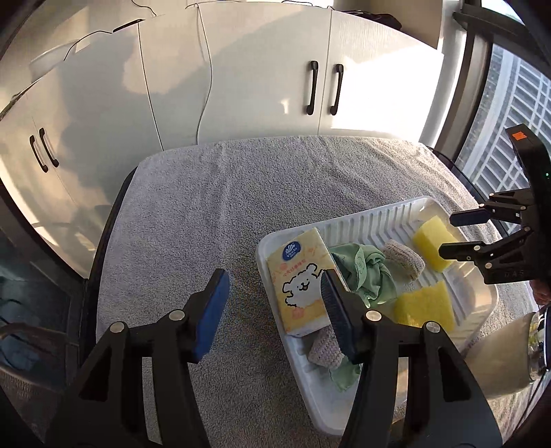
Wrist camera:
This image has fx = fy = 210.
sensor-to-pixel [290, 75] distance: 14.7 inches
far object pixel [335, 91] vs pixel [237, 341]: Pixel [335, 91]
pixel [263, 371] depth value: 5.8 inches
